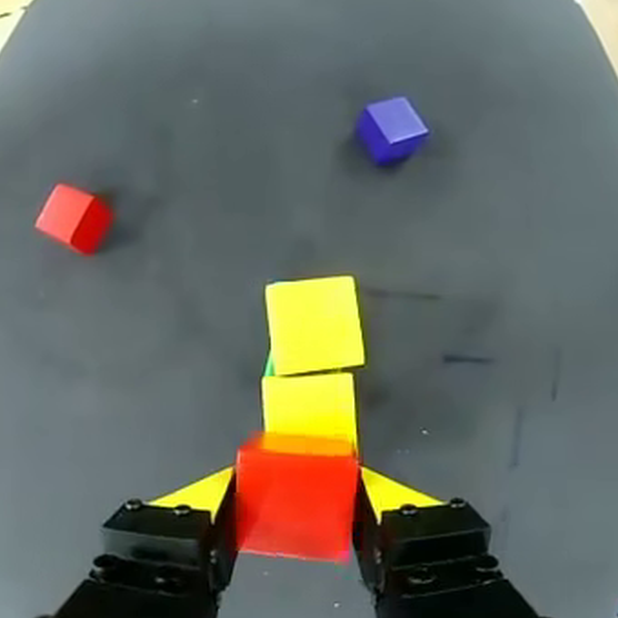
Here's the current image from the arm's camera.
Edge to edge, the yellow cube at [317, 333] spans 3.0 centimeters.
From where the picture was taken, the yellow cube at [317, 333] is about 12.4 centimeters away.
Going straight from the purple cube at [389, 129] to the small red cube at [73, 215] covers 18.5 centimeters.
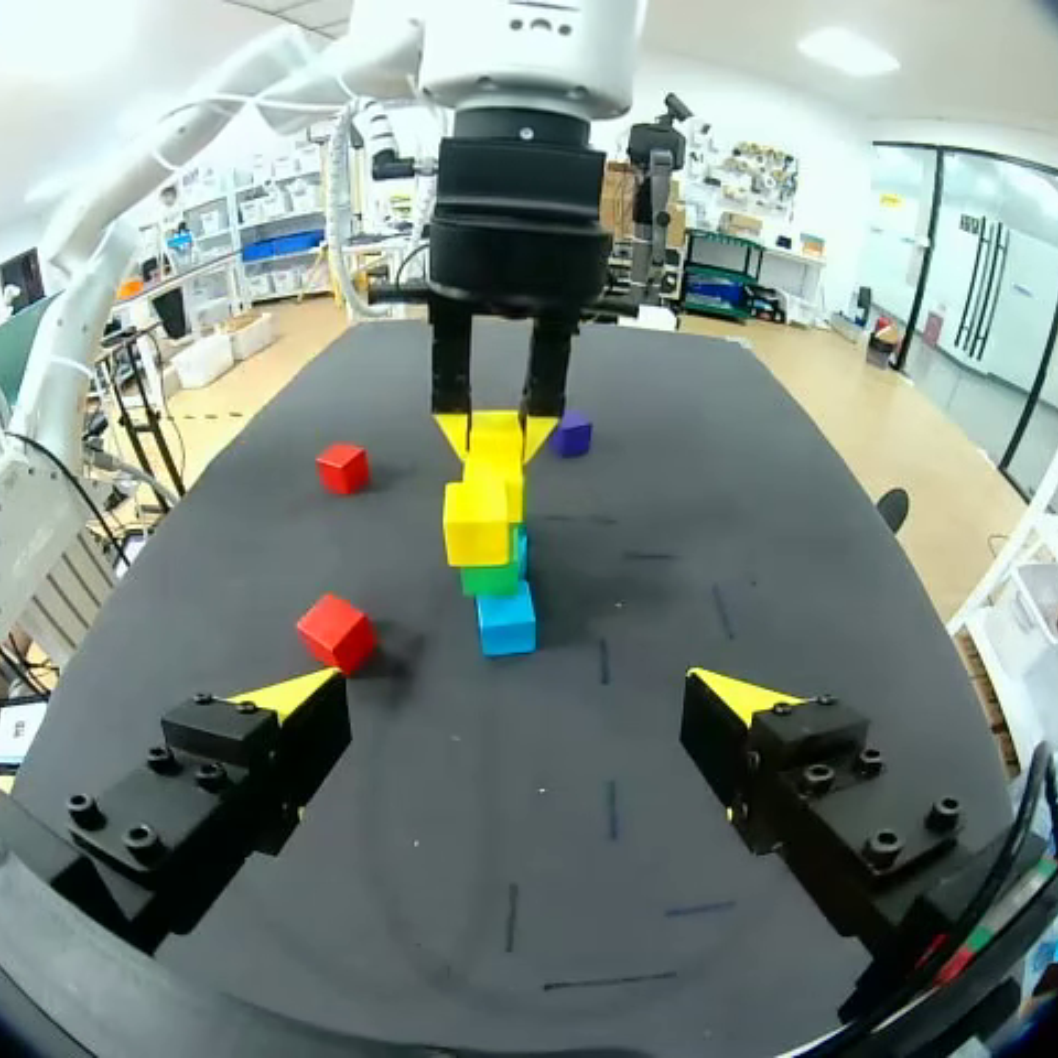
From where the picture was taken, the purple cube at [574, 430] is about 40.1 centimeters away.
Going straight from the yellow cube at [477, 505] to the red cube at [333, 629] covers 10.5 centimeters.
